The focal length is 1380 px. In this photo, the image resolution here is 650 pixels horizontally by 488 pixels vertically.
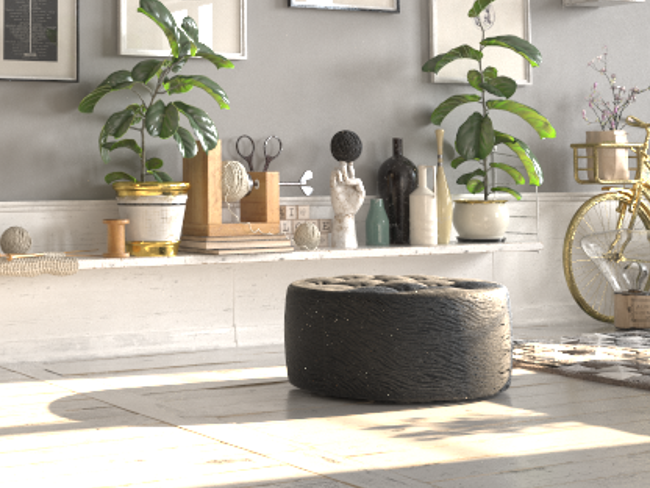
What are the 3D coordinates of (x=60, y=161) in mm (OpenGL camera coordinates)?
(-1009, 305, -5235)

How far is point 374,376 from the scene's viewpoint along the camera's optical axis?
4347 millimetres

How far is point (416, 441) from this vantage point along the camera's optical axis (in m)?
3.81

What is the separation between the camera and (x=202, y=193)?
5351 mm

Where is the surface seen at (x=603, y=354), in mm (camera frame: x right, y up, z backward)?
(1030, -396, -5472)

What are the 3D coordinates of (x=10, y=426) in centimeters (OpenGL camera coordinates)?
(-88, -51, -392)

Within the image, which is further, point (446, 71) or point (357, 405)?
point (446, 71)

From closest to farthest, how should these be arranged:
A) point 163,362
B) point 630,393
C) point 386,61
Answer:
point 630,393, point 163,362, point 386,61

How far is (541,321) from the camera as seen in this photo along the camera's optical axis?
21.8 feet

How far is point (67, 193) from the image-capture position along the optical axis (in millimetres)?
5261

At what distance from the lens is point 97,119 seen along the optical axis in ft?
17.4

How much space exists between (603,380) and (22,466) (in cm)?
221

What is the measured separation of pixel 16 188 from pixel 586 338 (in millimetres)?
2434

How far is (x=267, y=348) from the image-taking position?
18.6 ft

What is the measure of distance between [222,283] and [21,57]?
1.26 meters

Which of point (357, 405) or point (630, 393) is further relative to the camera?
point (630, 393)

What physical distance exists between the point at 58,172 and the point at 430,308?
1663 mm

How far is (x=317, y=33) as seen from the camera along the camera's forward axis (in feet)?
19.3

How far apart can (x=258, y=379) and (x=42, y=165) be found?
3.86ft

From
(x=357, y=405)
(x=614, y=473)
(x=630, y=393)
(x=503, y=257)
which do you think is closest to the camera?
(x=614, y=473)

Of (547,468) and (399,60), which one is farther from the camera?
(399,60)

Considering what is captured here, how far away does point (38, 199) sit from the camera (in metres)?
5.19

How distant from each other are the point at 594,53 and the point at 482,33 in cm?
72
